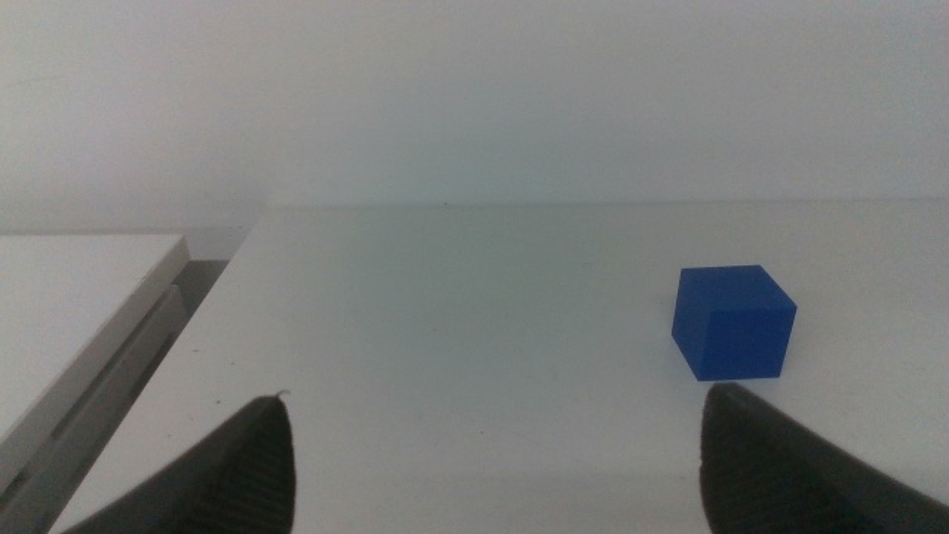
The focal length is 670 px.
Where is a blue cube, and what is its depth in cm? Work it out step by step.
Position in the image: (734, 322)
Opposite edges: (673, 323), (792, 323)
Size in the image = 792 - 673 = 119 px
Actual size ≈ 6.9 cm
Depth = focal length · actual size / size in the image = 670 · 6.9 / 119 = 38.8 cm
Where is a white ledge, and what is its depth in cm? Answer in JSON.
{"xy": [74, 313], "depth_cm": 47.7}
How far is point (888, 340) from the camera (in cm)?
43.6
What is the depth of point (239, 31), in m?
0.556
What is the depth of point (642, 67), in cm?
57.0
